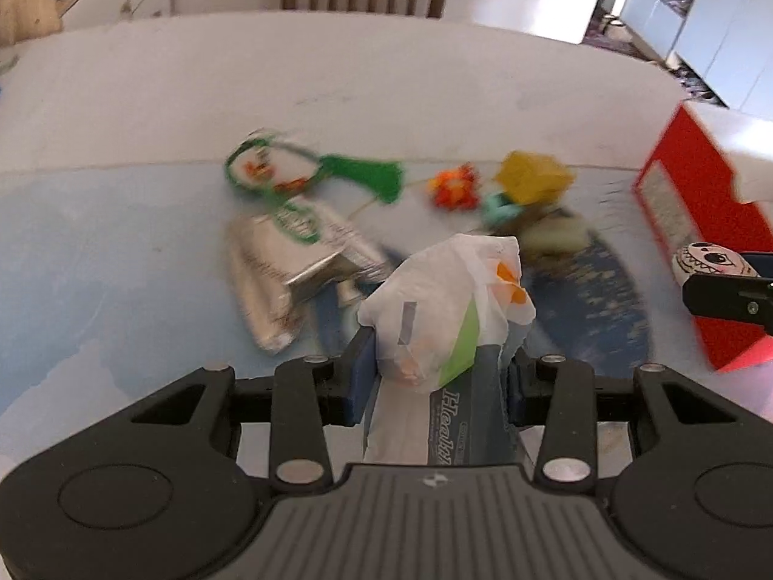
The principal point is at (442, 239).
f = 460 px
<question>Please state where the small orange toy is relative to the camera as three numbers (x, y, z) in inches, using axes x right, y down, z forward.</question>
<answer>(0.6, -1.3, 13.8)</answer>
